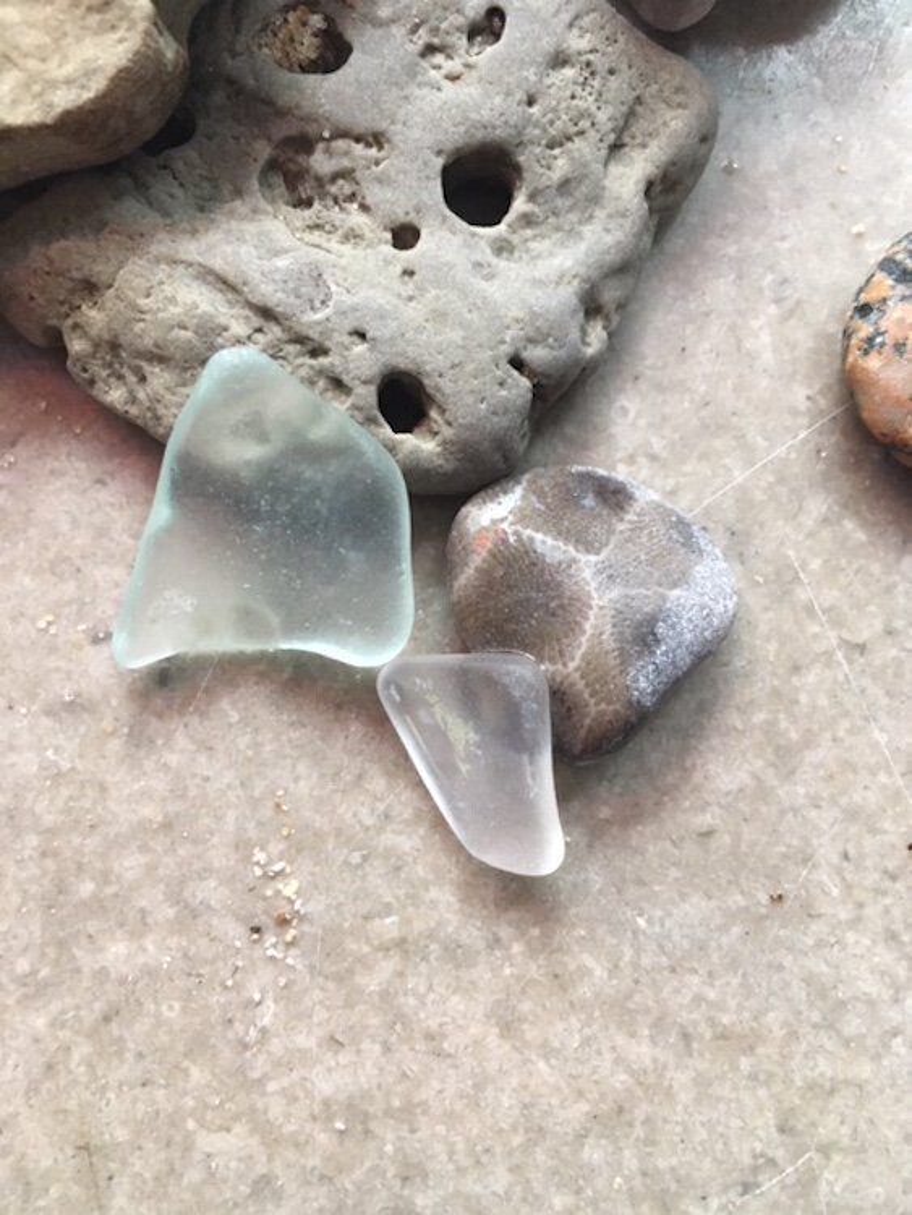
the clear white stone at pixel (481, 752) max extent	2.0 centimeters
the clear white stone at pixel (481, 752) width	1.2 centimeters
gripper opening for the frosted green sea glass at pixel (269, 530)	2.4 centimeters
